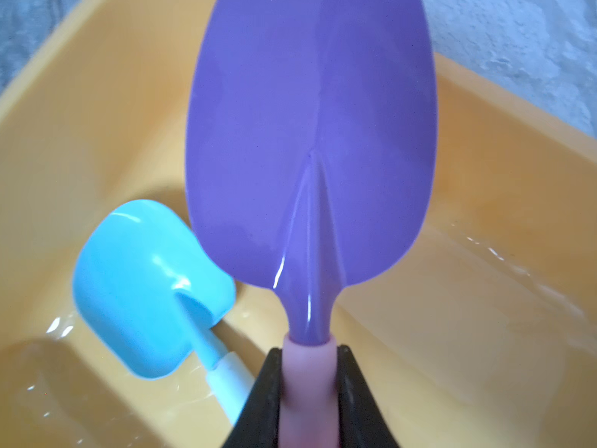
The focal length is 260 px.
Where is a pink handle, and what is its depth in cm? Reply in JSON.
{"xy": [309, 400], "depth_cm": 7.3}
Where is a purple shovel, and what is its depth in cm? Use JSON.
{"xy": [311, 136], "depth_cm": 6.6}
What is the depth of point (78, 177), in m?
0.118
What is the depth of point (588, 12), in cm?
16.8
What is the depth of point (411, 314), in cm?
14.1
